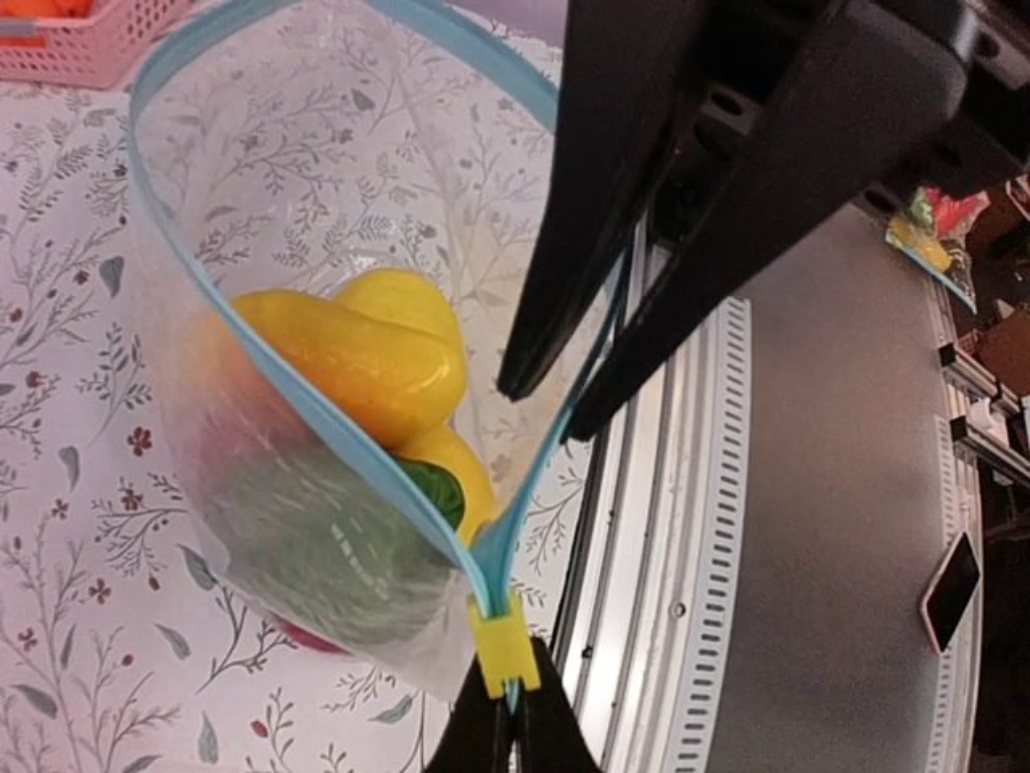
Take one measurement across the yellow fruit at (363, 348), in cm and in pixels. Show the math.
Actual size ≈ 7.6 cm
Endpoints: (300, 293), (445, 420)
Apparent size = √((445 − 300)² + (420 − 293)²) = 193 px
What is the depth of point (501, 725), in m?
0.07
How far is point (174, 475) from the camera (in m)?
0.28
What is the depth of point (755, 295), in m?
0.48
